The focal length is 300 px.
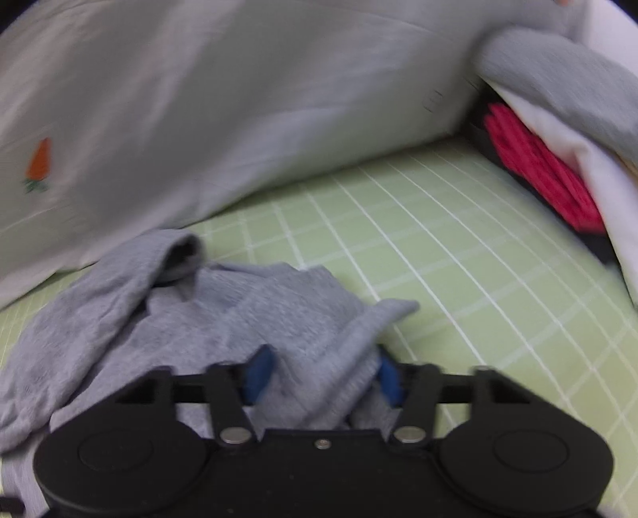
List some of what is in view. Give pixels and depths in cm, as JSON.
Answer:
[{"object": "pale grey sheet", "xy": [223, 103], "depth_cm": 22.9}, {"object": "green mat", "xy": [499, 278], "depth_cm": 20.6}]

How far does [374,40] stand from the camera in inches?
8.19

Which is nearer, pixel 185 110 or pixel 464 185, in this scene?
pixel 185 110

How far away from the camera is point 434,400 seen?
7.0cm

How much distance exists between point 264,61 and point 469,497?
0.30 m

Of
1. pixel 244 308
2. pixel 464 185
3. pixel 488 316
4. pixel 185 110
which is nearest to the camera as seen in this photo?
pixel 244 308

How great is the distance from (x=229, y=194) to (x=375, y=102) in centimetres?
18.2

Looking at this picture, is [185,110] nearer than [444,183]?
Yes

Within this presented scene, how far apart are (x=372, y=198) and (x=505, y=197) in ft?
0.50

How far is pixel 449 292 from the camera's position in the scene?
0.20 metres

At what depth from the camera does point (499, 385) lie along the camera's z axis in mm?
74

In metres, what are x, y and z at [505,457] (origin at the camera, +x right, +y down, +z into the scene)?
(0.036, 0.036, 0.043)

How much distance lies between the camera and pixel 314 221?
0.28 meters

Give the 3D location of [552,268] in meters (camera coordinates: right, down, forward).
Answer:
(0.199, -0.007, 0.203)

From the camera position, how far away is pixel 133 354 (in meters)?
0.15

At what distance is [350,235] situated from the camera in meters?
0.26

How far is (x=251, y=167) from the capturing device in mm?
286

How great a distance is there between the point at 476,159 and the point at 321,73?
239 millimetres
